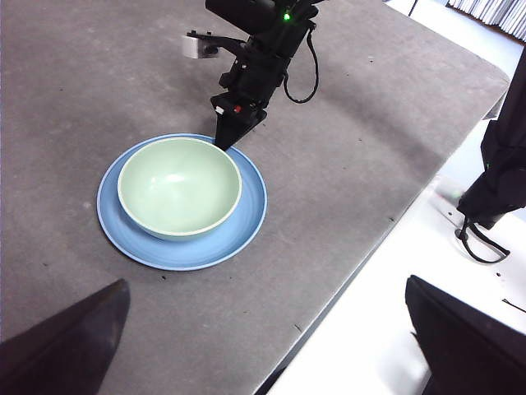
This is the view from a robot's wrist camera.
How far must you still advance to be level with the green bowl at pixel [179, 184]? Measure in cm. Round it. About 37 centimeters along the axis.
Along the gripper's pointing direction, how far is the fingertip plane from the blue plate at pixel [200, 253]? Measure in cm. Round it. 29 centimeters more.
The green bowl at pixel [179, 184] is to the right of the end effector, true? No
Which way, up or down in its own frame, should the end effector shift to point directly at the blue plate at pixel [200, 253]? Move down.
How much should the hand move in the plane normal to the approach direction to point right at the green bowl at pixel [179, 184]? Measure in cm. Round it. The gripper should go 12 centimeters to the left and 9 centimeters down.
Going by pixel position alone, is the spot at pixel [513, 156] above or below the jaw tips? In the image, the spot at pixel [513, 156] is above the jaw tips.
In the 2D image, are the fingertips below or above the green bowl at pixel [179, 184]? The fingertips appear below the green bowl at pixel [179, 184] in the 2D image.
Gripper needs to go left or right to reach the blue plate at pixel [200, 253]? Left, as far as I can tell.
